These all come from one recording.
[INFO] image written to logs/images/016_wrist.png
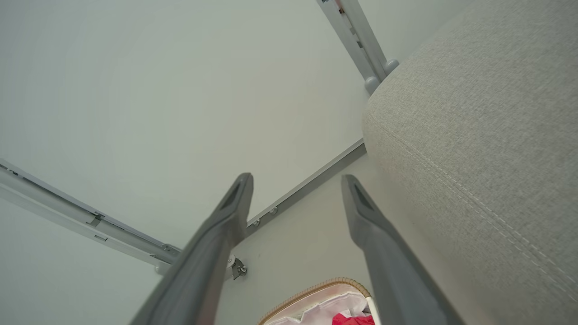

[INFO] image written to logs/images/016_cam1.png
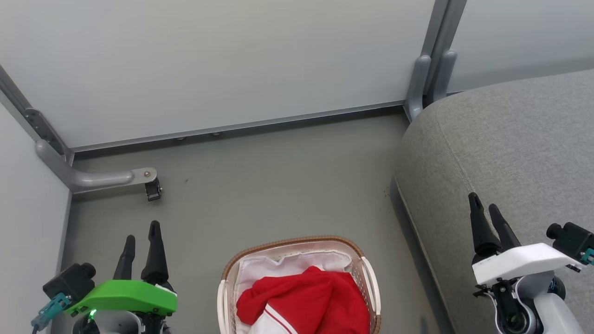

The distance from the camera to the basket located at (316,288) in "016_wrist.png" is seventeen inches.
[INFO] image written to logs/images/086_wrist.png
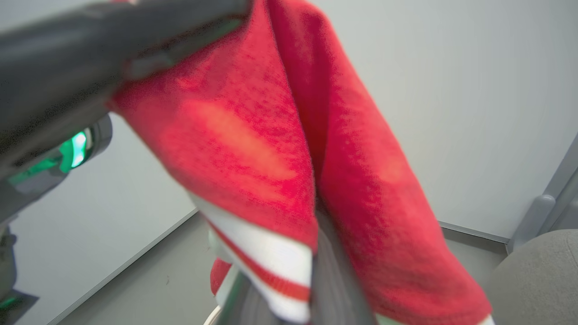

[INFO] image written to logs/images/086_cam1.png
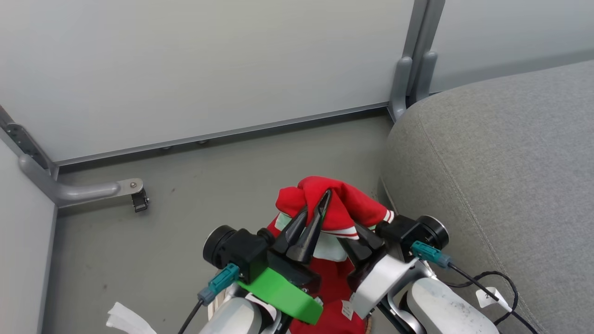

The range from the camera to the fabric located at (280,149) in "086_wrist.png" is two inches.
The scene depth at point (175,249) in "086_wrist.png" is twenty-eight inches.
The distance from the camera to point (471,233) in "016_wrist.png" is eight inches.
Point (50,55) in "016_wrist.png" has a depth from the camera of nineteen inches.
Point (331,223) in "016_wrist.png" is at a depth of twenty-seven inches.
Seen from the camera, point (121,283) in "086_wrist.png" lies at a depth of twenty-four inches.
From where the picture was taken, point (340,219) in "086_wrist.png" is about three inches away.
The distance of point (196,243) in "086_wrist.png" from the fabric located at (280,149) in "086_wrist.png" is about thirty-one inches.
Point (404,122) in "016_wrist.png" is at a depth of eleven inches.
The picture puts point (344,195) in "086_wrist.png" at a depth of three inches.
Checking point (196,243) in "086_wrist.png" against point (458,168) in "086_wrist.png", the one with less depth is point (458,168) in "086_wrist.png".
